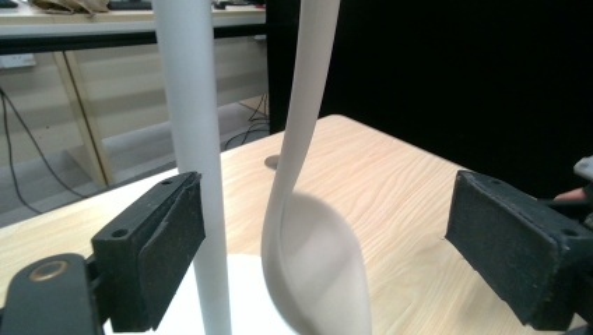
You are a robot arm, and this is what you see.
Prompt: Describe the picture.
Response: A gripper's two black fingers are on either side of a white pole and a pale ladle-like utensil, above a light wooden table with other desks behind.

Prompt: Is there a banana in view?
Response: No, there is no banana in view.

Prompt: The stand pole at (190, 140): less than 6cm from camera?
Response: No.

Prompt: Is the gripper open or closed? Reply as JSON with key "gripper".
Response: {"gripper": "open"}

